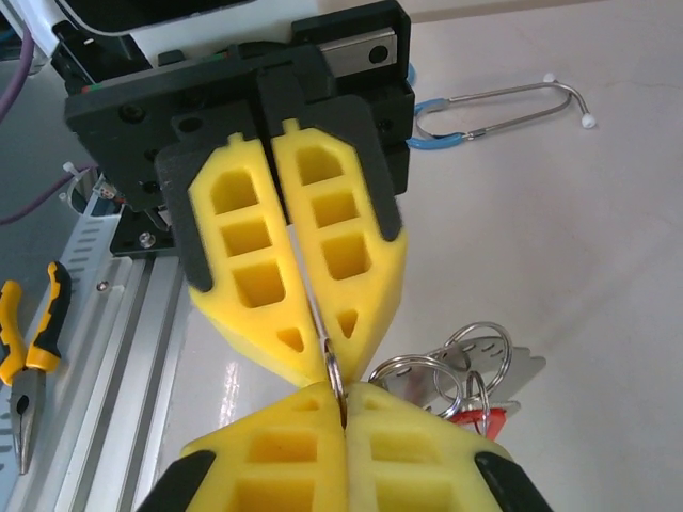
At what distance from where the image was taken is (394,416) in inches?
2.93

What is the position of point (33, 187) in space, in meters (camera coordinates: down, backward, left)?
(-0.070, -0.424, 0.312)

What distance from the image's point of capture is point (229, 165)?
0.345 feet

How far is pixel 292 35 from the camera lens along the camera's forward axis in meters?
0.124

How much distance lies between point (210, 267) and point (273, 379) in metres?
0.199

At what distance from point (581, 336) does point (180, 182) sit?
27.1 centimetres

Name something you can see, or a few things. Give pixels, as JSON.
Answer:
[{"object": "bunched keys", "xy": [499, 372]}]

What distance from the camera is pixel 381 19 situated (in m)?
0.127

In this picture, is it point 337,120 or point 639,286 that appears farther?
point 639,286

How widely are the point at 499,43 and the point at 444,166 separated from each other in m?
0.229

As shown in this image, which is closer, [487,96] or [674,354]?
[674,354]

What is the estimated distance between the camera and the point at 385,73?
0.137 meters

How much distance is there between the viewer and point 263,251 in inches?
3.88

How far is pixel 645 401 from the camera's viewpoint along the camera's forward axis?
246 mm

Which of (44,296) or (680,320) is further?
(44,296)

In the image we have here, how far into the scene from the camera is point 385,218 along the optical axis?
10.1cm

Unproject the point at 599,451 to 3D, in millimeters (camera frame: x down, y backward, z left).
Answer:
(110, -233, -146)

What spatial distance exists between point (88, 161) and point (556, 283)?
0.461 m
